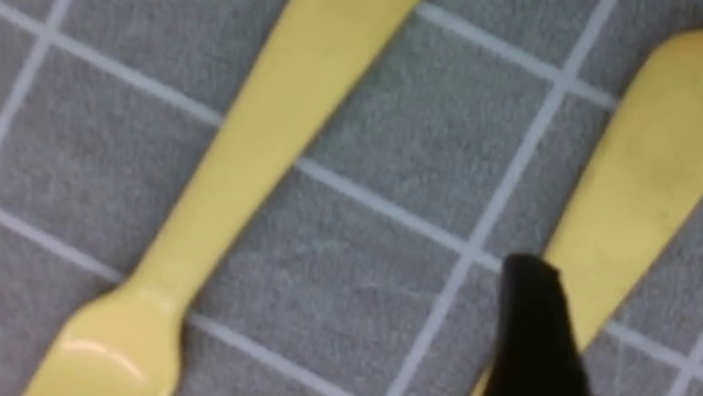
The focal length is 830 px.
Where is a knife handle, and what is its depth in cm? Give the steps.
Location: (663, 157)
Endpoints: (594, 152), (688, 215)
Size in pixels = sqrt((688 - 594)^2 + (215 - 152)^2) = 113 px
True size: about 2.0 cm
Depth = focal length * true size / size in pixels = 830 * 2.0 / 113 = 14.7 cm
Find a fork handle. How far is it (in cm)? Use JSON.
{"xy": [348, 18], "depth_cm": 15.1}
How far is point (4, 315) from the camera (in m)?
0.169
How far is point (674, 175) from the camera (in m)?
0.150
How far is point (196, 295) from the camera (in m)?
0.159
